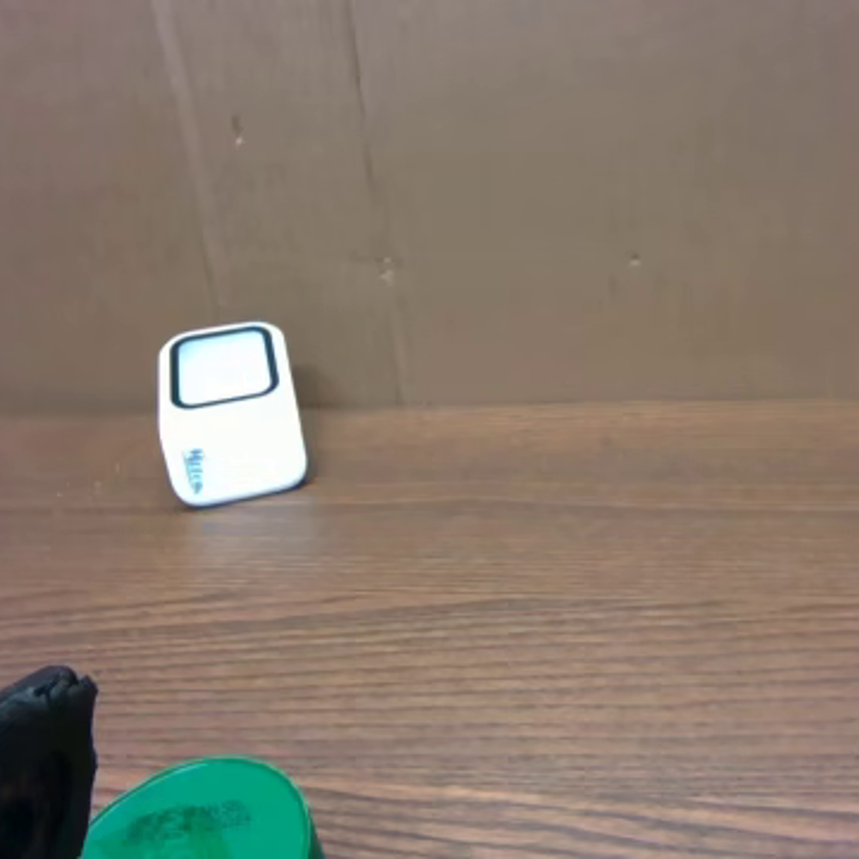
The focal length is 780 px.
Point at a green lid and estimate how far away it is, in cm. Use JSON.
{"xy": [218, 810], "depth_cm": 20.7}
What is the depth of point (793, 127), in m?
0.524
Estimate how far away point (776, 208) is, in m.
0.547
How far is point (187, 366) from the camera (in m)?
0.544
